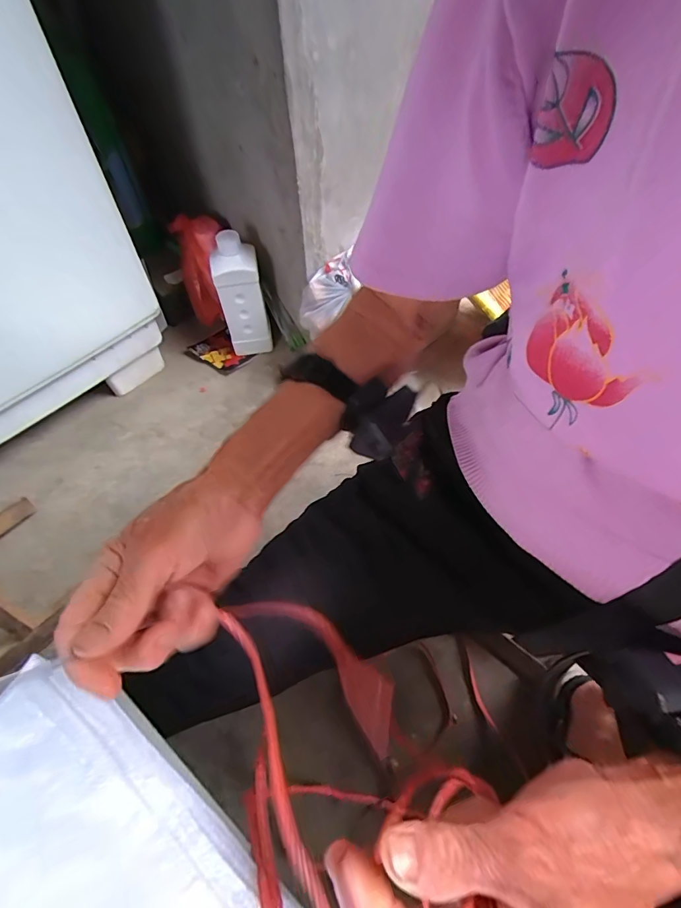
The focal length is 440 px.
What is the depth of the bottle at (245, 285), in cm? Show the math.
Endpoints: (226, 229), (252, 355)
Physical size ≈ 21.9 cm
Size in pixels = √((252 - 226)² + (355 - 229)²) = 129 px
Depth = focal length × physical size / size in pixels = 440 × 21.9 / 129 = 74.7 cm
